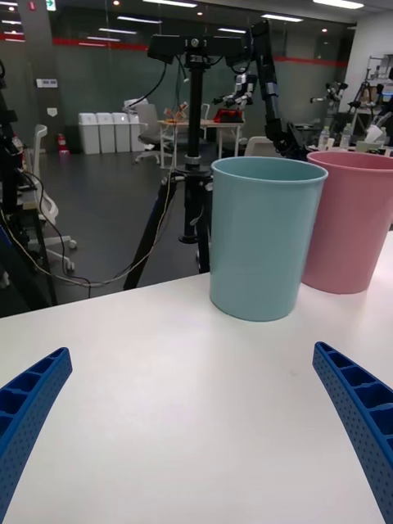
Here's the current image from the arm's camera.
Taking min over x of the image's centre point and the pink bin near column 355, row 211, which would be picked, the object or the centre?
the centre
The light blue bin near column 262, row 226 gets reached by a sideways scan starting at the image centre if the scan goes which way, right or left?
right
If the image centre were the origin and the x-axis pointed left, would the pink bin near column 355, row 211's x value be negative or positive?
negative
